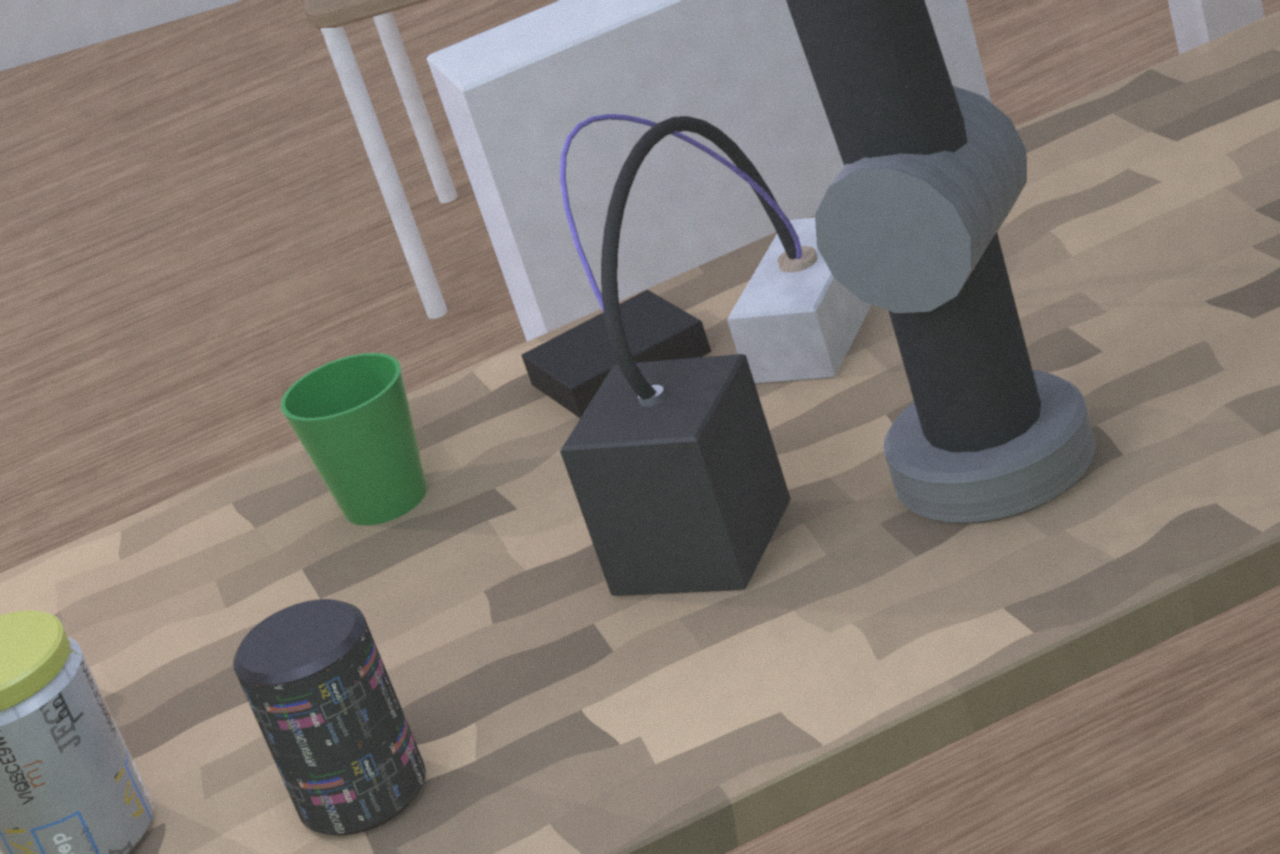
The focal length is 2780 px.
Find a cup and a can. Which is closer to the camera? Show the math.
Cup: at (360, 435), depth ≈ 174.9 cm
Can: at (330, 716), depth ≈ 146.0 cm
Compare the depths: 146.0 < 174.9
Closer: can
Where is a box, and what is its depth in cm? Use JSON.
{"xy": [591, 355], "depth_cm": 185.1}
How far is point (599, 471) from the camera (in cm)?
158.1
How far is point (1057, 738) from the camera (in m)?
2.572
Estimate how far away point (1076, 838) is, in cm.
244.2
